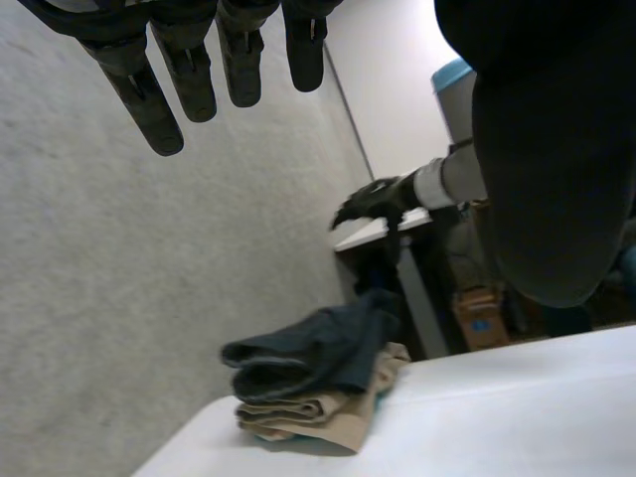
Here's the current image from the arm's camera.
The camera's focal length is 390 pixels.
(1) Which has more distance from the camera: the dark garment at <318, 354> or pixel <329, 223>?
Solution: Pixel <329, 223>
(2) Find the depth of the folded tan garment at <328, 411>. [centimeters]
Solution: 50.6 centimeters
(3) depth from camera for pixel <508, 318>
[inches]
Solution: 76.8 inches
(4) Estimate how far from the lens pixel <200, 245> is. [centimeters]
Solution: 101.1 centimeters
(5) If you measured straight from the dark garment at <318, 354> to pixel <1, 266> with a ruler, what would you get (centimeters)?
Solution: 51.1 centimeters
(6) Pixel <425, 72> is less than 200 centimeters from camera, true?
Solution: No
